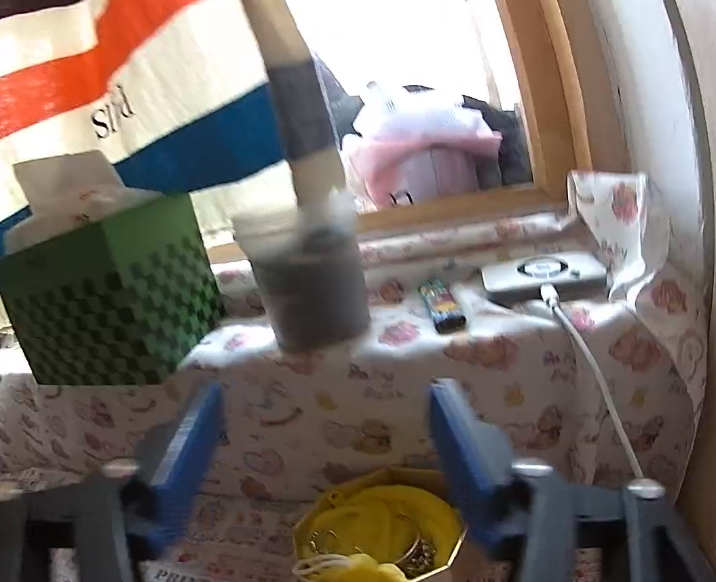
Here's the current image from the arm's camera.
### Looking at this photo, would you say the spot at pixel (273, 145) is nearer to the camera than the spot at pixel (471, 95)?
Yes.

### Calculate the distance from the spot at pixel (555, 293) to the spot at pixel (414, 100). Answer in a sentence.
The spot at pixel (555, 293) and the spot at pixel (414, 100) sit about 26.2 cm from each other.

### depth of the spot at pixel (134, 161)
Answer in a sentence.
The spot at pixel (134, 161) appears at a camera distance of 35.5 cm.

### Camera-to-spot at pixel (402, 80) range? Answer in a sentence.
Measured from the camera, the spot at pixel (402, 80) is 41.5 cm away.

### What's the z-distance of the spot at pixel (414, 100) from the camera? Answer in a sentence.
The spot at pixel (414, 100) sits 41.2 cm from the camera.

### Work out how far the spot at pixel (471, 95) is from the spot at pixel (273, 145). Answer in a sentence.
The spot at pixel (471, 95) and the spot at pixel (273, 145) are 24.9 cm apart.

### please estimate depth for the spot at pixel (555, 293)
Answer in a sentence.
The distance between the camera and the spot at pixel (555, 293) comes out to 26.7 cm.

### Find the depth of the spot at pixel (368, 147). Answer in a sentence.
In this image, the depth of the spot at pixel (368, 147) is roughly 42.1 cm.

